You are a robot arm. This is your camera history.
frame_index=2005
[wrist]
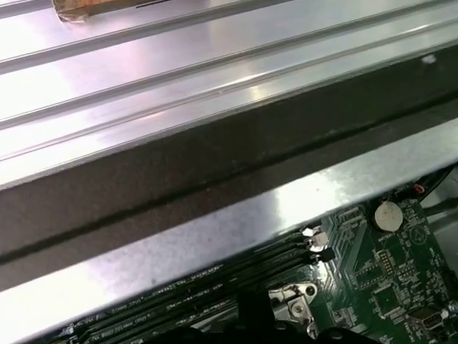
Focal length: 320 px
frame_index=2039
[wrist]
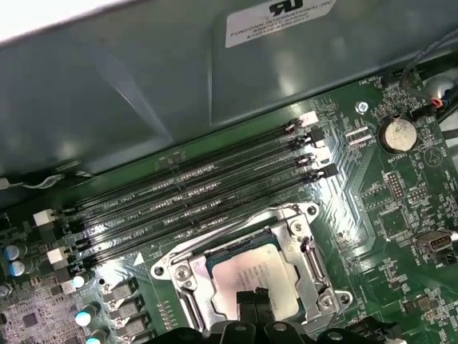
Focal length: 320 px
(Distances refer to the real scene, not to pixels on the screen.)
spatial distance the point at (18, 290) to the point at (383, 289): 8 inches.
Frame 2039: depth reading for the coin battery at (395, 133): 7 inches.
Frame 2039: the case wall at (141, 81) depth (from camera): 3 inches.
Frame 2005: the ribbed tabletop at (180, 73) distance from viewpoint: 9 inches.
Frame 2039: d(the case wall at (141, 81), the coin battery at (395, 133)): 6 inches.
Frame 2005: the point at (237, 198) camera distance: 2 inches.
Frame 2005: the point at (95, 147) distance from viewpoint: 8 inches.
